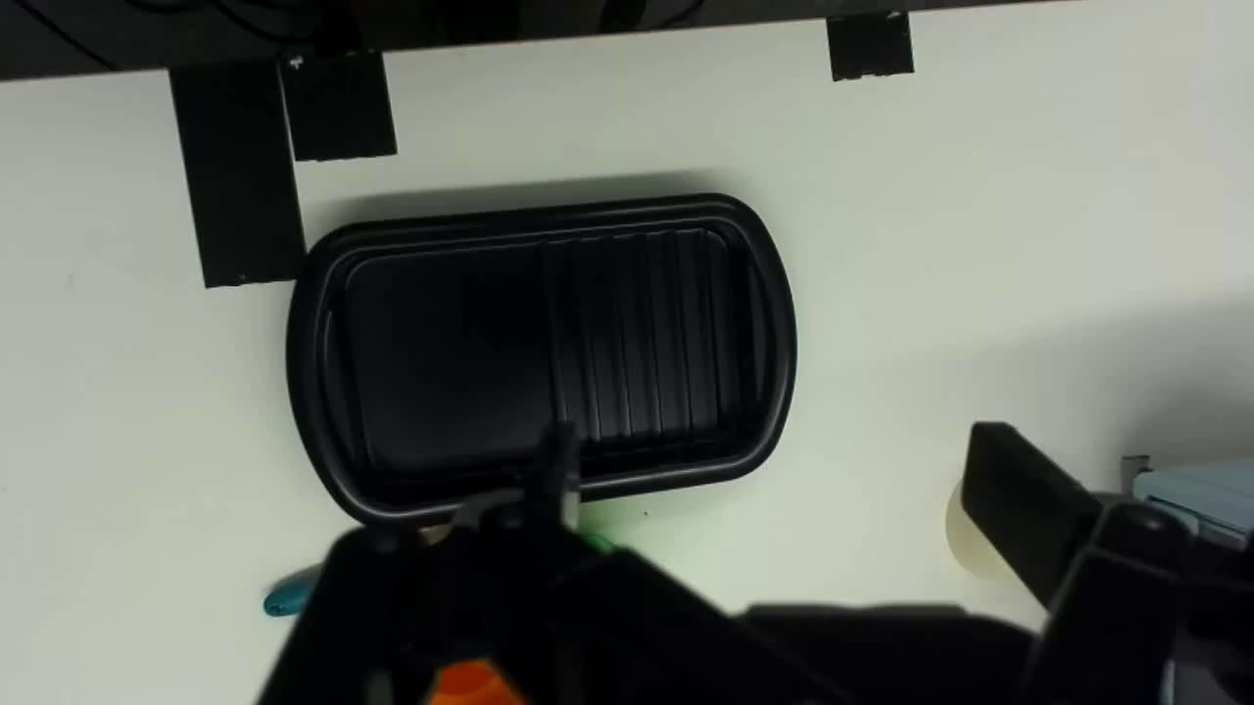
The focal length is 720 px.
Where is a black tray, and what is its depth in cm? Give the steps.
Position in the image: (452, 353)
Opposite edges: (287, 382), (795, 340)
Apparent size = √((795 - 287)² + (382 - 340)²) = 510 px
Actual size ≈ 26.3 cm
Distance = focal length × actual size / apparent size = 720 × 26.3 / 510 = 37.1 cm
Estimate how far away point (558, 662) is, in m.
0.098
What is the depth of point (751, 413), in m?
0.406
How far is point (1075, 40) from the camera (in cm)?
42.3
